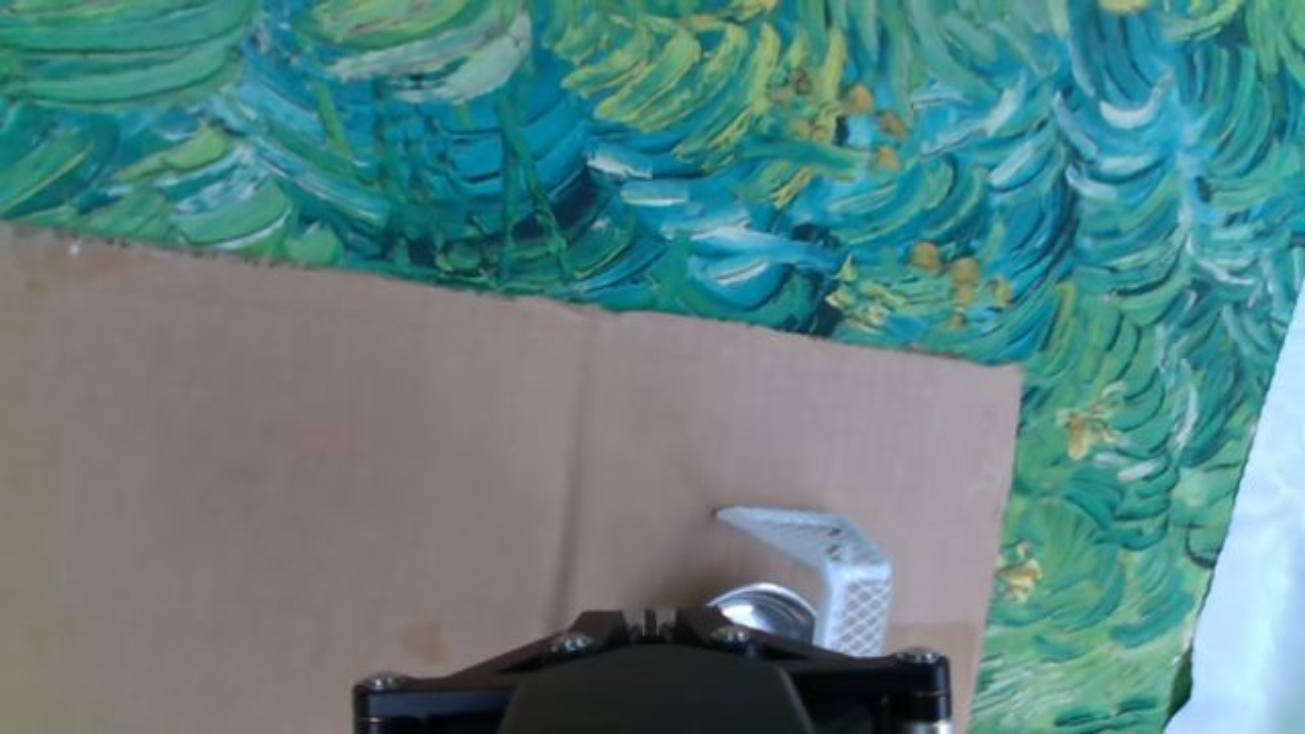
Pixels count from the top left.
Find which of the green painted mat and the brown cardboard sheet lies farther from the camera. The green painted mat
